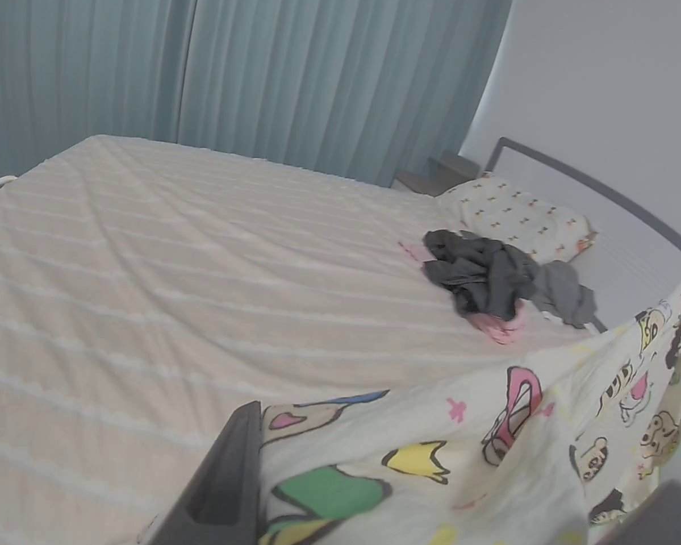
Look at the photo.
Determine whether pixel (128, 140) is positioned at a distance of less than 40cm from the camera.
No
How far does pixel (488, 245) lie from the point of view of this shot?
76.9cm
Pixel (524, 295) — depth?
65.9cm
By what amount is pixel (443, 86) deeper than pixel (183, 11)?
66.6cm
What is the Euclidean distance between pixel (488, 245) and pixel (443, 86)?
130.7cm
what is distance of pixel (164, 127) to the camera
117.8cm
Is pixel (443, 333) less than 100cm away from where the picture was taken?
Yes
